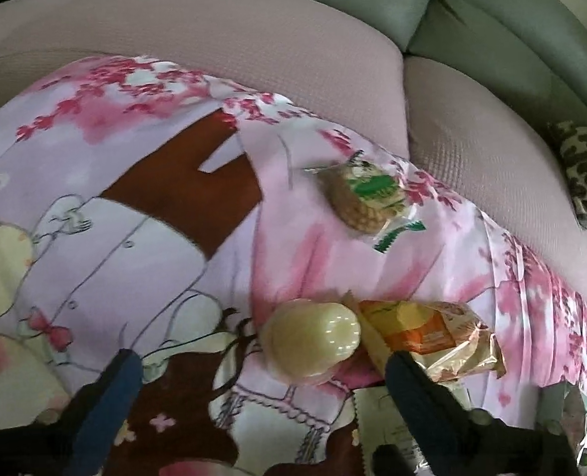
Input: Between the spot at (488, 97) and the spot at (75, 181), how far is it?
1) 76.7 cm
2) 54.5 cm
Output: 1) 76.7 cm
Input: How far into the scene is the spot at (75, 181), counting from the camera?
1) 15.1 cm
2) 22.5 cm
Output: 1) 15.1 cm
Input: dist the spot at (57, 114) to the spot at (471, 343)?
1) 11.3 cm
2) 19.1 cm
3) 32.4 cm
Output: 3) 32.4 cm
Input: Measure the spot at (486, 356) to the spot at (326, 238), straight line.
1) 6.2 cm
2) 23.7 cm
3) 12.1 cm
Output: 3) 12.1 cm
